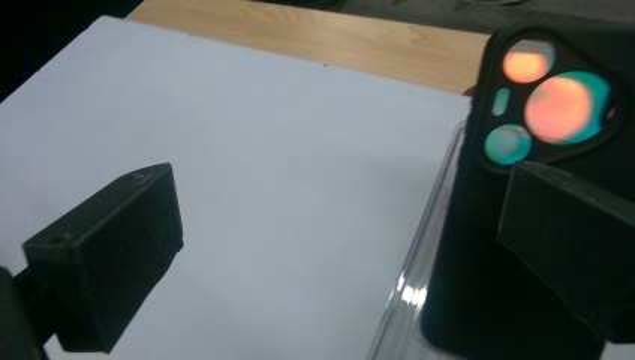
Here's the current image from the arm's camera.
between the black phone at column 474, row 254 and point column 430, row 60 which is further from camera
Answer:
point column 430, row 60
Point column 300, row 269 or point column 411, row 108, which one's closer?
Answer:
point column 300, row 269
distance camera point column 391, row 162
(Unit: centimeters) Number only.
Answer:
24.6
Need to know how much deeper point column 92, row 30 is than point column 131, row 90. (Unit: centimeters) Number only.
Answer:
10.2
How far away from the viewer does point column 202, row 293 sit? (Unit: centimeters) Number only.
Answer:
23.2
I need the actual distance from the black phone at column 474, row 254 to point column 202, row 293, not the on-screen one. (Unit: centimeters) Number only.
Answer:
18.0
